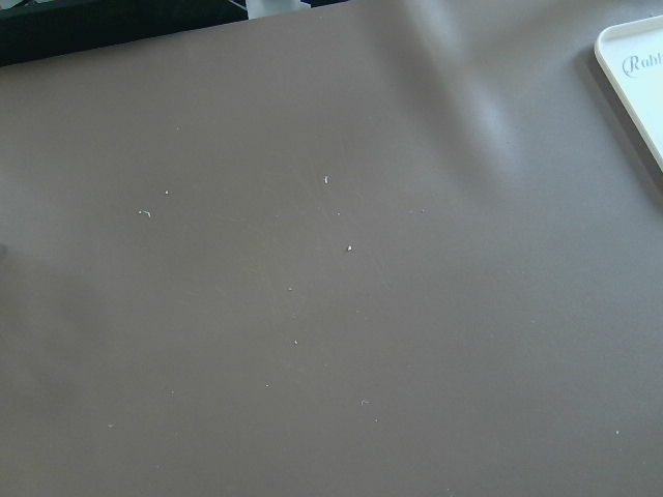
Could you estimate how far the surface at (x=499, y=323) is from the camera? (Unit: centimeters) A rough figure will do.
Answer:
43 centimeters.
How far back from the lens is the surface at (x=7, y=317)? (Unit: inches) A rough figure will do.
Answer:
16 inches.
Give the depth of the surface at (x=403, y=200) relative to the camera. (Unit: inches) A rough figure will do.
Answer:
18 inches.
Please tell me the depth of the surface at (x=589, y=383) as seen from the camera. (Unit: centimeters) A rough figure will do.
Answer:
41 centimeters.
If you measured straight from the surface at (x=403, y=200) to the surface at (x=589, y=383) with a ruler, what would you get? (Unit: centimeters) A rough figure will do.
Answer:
23 centimeters.
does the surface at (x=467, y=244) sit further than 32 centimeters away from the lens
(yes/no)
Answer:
Yes.
